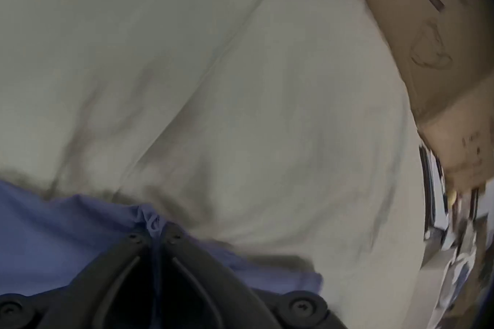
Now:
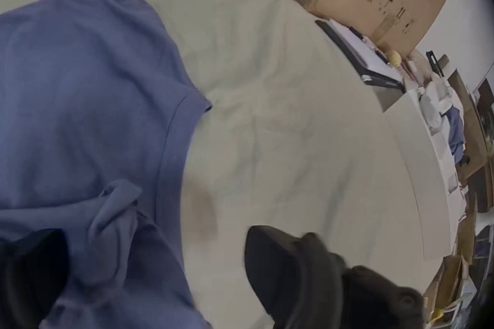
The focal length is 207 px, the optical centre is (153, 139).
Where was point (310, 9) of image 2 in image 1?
[420, 130]
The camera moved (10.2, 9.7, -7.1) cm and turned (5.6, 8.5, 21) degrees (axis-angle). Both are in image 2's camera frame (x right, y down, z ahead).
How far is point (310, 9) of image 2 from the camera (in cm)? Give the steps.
Match in image 1: (420, 130)
Lens distortion: too large to triangulate
Depth by eye ≈ 29.5 cm
